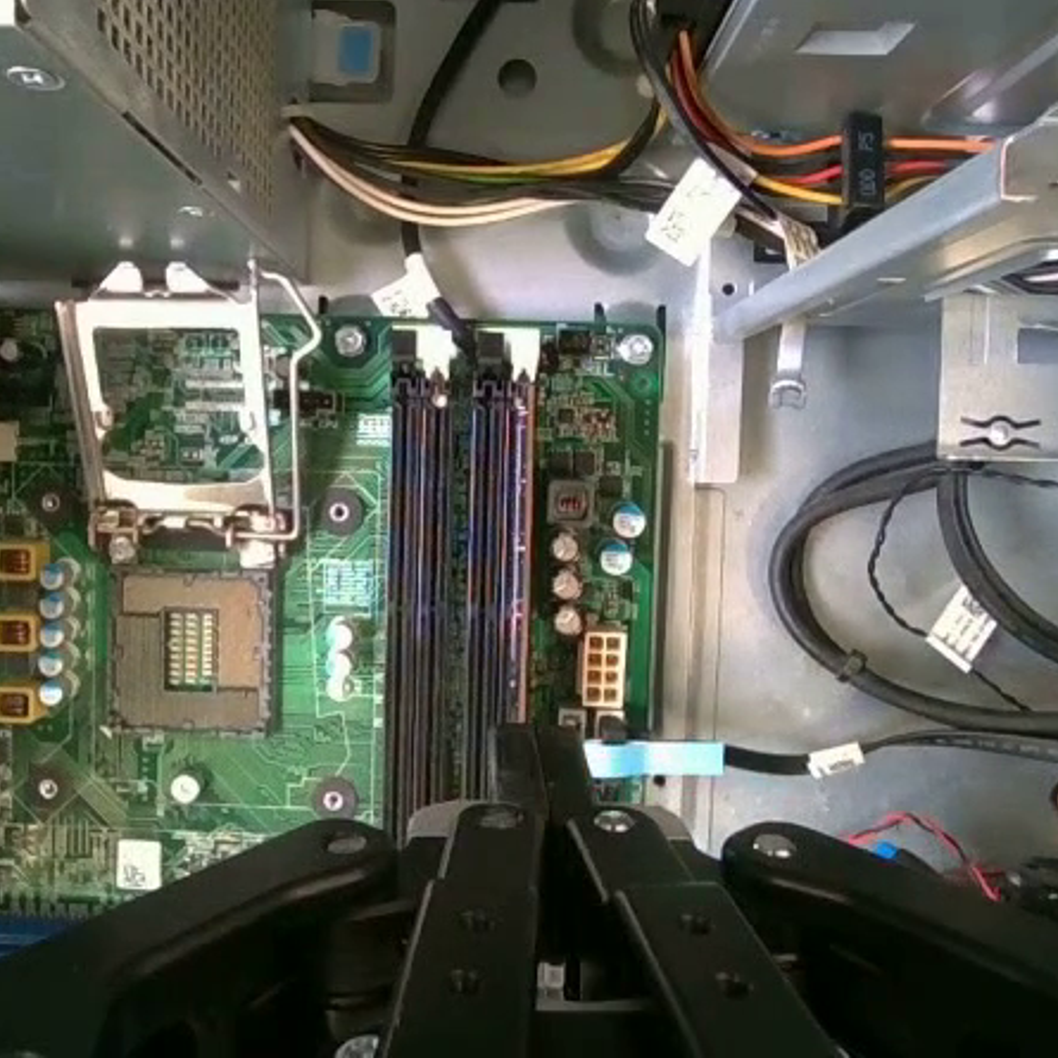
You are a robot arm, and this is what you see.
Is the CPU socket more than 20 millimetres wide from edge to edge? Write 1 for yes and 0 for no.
1
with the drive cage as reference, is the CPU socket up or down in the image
Down
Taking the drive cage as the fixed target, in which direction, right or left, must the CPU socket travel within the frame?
Right
